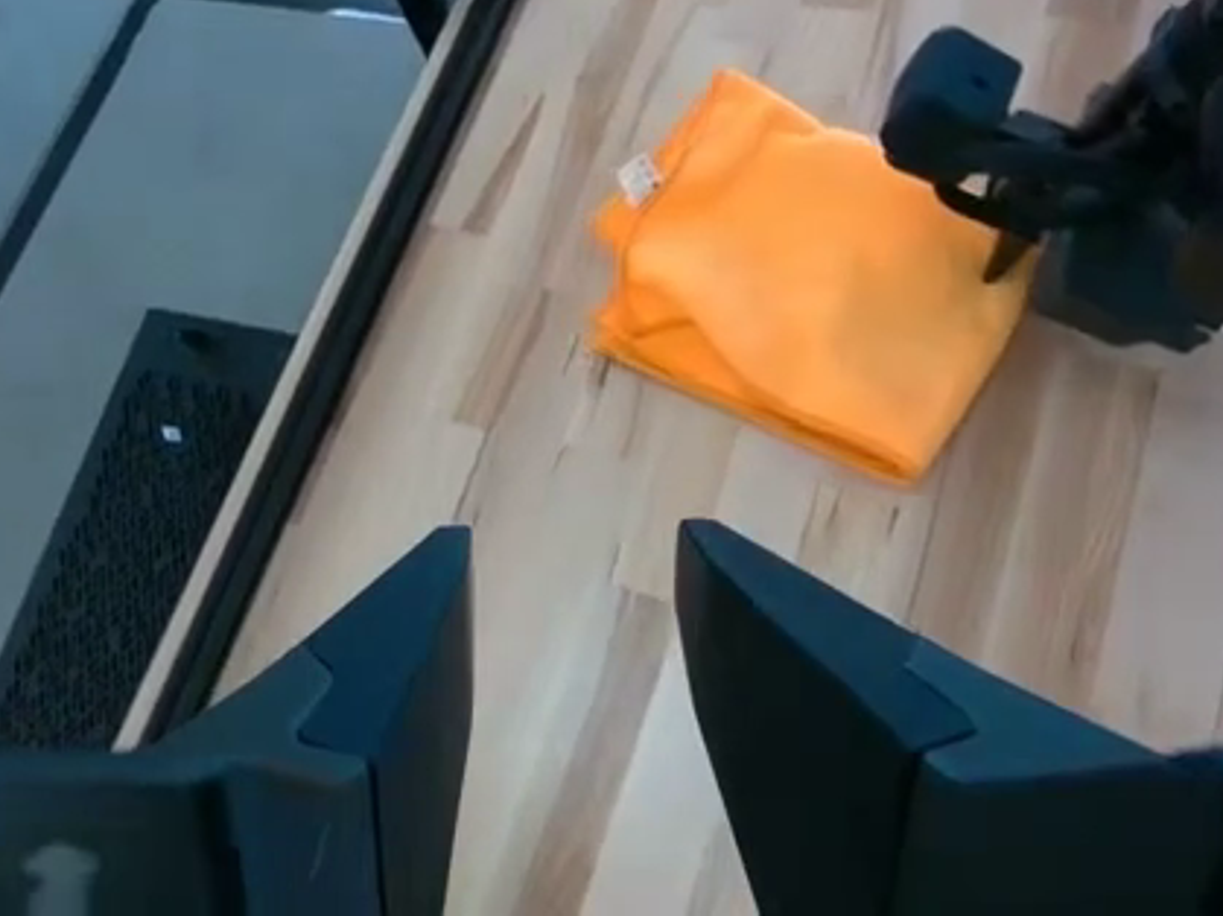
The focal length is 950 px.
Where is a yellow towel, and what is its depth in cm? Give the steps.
Pixel: (807, 304)
Edges: (622, 189), (987, 371)
Span in the image = sqrt((987 - 622)**2 + (371 - 189)**2) = 408 px
Physical span ~ 21.3 cm
Distance from the camera = focal length * physical span / span in the image = 950 * 21.3 / 408 = 49.6 cm
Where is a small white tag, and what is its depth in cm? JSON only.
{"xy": [637, 176], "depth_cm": 54.7}
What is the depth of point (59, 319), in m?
1.818
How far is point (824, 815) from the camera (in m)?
0.070
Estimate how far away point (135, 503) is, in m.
0.903
